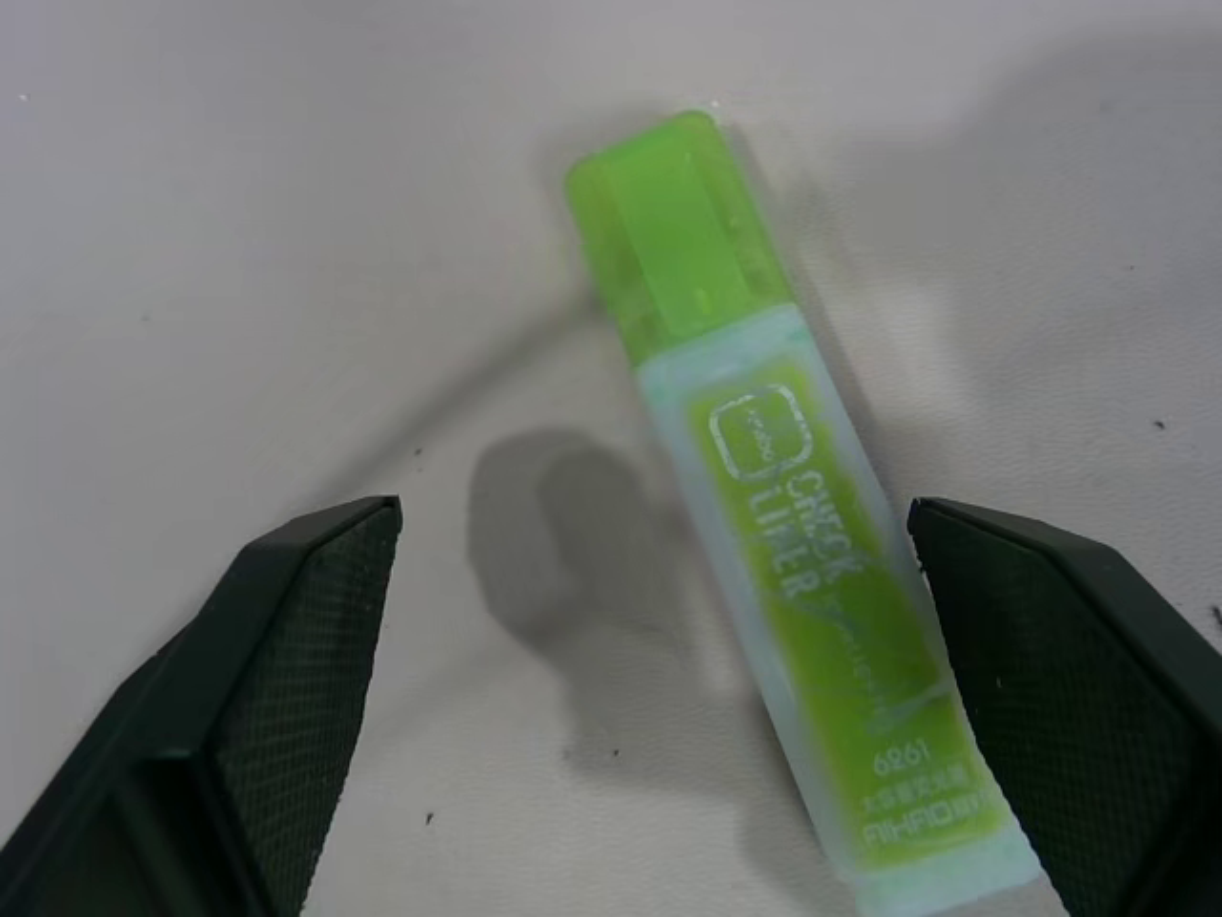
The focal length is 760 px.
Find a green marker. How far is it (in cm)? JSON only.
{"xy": [795, 575], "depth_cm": 9.6}
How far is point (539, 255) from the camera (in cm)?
12.1
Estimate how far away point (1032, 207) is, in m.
0.109
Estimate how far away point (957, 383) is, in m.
0.107
